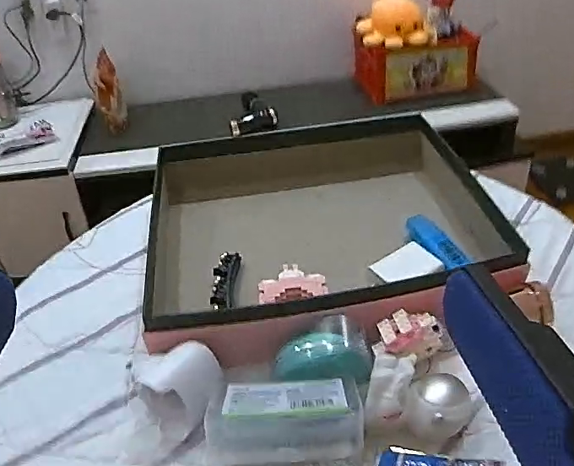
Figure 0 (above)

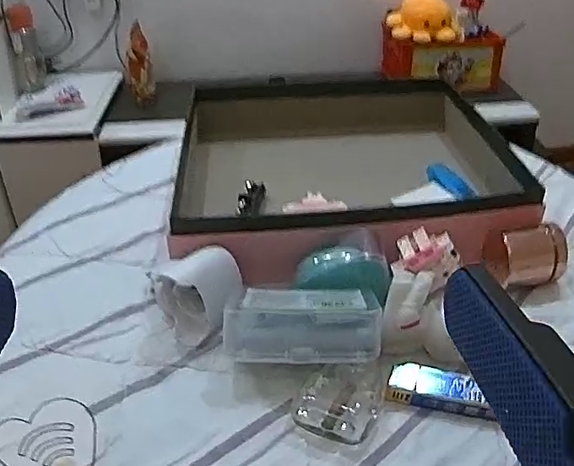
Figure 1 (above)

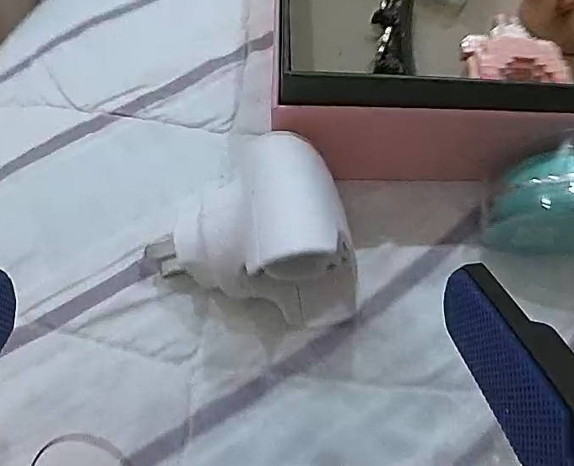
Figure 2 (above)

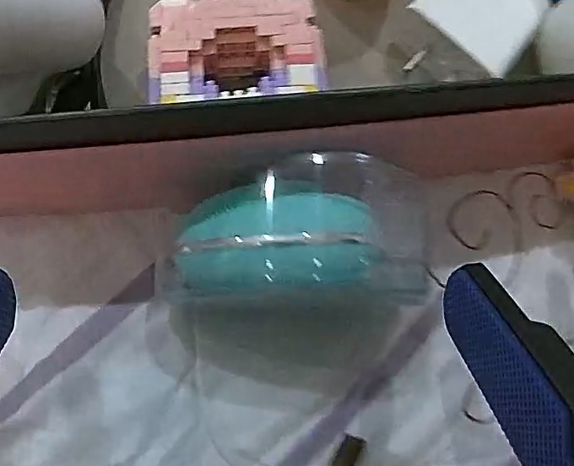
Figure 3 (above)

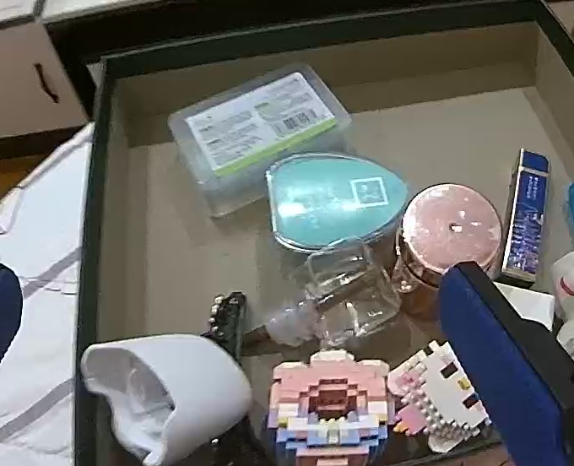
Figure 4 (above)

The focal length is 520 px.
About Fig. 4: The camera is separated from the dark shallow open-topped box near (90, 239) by 0.23 m.
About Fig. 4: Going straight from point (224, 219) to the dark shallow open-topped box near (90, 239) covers 0.08 m.
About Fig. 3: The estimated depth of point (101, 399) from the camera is 0.14 m.
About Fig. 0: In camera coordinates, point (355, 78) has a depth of 1.54 m.
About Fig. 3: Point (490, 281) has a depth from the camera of 0.10 m.
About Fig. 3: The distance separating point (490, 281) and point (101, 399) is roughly 0.11 m.
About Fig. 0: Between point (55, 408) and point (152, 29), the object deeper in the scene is point (152, 29).
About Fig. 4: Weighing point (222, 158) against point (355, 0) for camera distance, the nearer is point (222, 158).
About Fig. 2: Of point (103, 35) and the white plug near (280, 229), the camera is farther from point (103, 35).
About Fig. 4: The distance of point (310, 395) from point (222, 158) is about 0.12 m.
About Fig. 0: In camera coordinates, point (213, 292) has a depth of 0.42 m.
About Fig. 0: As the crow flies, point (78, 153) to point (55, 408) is 1.03 m.
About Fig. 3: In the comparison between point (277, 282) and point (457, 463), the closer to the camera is point (277, 282).
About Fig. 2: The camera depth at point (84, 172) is 0.20 m.
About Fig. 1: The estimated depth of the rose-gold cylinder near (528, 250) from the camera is 0.34 m.
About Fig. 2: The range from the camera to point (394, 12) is 0.22 m.
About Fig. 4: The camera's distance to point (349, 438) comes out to 0.20 m.
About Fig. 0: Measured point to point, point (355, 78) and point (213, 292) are 1.26 m apart.
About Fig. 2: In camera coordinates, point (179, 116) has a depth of 0.21 m.
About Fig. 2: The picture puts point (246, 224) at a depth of 0.16 m.
